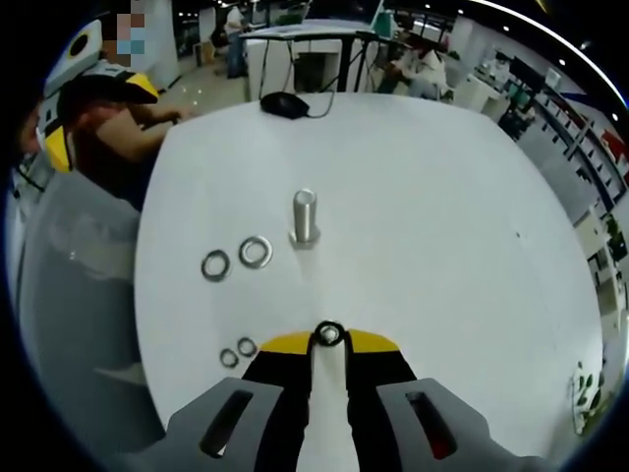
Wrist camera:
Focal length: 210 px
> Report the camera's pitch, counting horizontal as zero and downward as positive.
around 60°
